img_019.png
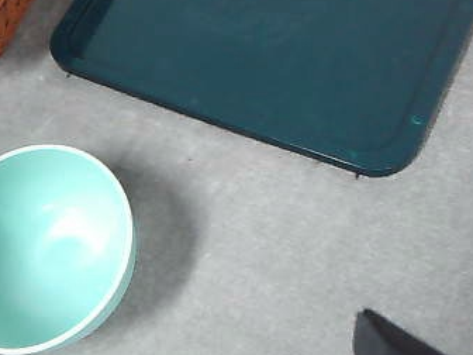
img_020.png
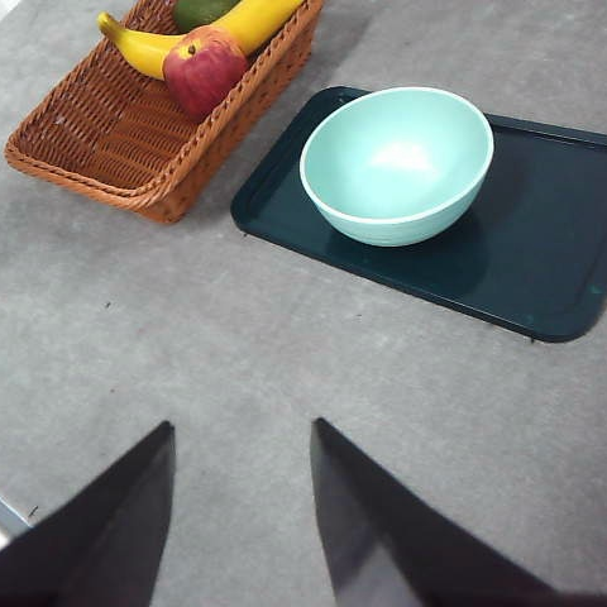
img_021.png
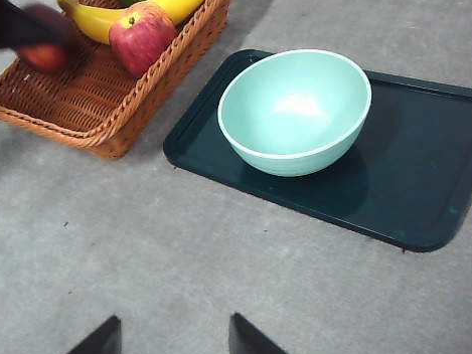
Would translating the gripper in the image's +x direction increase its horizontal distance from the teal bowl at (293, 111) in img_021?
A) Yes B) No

B

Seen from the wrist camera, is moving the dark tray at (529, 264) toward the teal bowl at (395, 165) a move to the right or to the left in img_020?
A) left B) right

A

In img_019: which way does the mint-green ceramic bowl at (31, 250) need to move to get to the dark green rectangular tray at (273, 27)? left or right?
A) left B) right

B

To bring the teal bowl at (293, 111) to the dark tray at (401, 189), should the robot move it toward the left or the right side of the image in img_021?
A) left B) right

B

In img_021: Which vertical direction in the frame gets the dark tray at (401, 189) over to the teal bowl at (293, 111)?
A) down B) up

B

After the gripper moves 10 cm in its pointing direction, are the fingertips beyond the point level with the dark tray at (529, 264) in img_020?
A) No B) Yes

A

